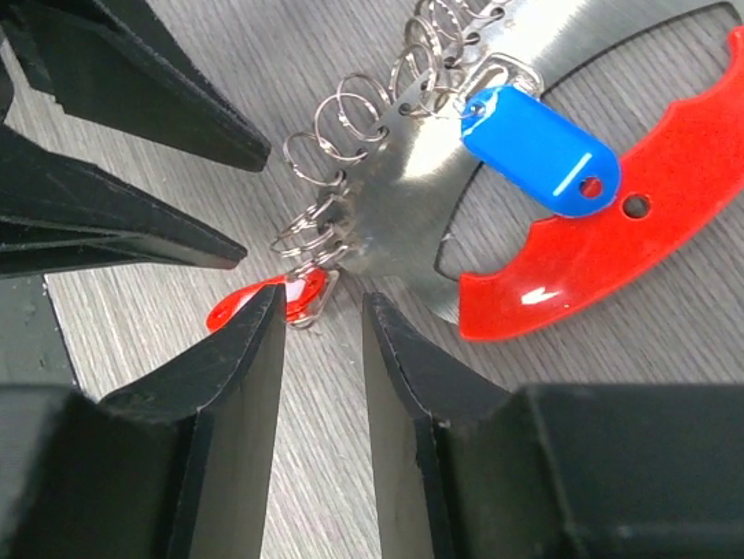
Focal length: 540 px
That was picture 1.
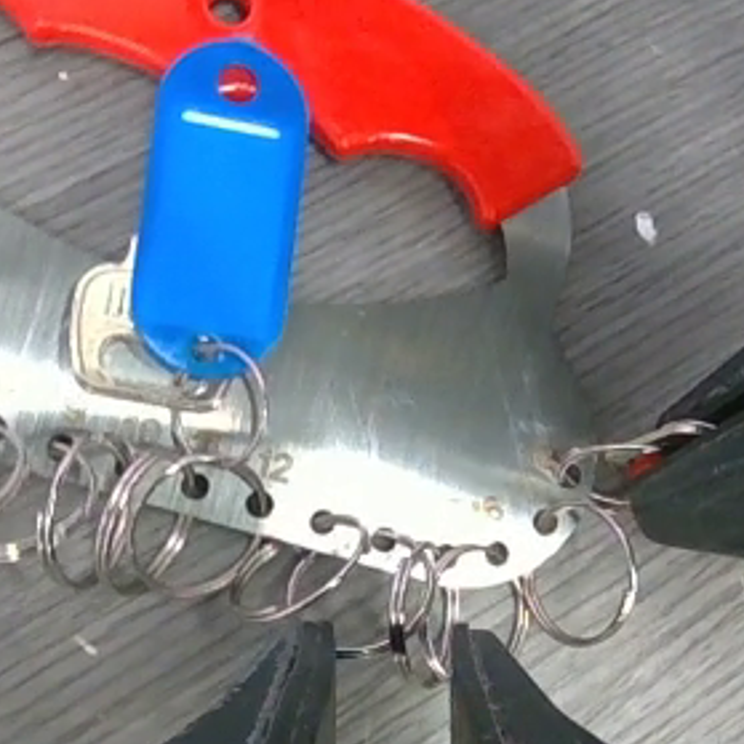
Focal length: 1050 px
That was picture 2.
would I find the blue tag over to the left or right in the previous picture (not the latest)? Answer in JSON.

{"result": "right"}

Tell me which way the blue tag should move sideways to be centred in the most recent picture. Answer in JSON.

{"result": "right"}

